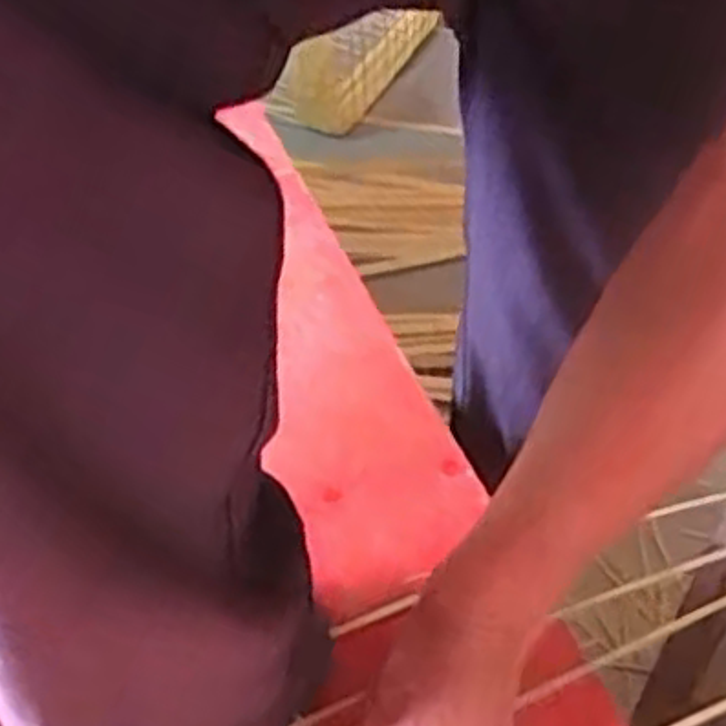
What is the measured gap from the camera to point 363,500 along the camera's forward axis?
2.063ft

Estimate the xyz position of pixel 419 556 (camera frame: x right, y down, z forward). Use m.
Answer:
(0.034, 0.112, 0.612)

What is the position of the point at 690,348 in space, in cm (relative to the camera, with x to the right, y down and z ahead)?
(11.6, -0.5, 36.6)

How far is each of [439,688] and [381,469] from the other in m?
0.204

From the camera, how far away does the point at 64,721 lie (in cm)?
32.8

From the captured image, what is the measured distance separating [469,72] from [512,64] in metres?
0.020

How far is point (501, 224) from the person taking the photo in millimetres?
530

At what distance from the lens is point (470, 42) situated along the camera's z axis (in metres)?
0.470

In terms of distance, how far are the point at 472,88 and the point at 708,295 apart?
175 millimetres

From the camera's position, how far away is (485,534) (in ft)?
1.470

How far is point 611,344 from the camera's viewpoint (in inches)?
15.62

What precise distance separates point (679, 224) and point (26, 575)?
241 mm

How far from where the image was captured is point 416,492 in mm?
631

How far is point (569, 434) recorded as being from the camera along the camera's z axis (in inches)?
16.30

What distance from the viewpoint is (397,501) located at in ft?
2.063

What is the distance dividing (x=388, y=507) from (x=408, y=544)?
0.026 metres

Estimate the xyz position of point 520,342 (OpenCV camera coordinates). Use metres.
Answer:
(0.089, -0.011, 0.587)

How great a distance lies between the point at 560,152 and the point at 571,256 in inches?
2.21
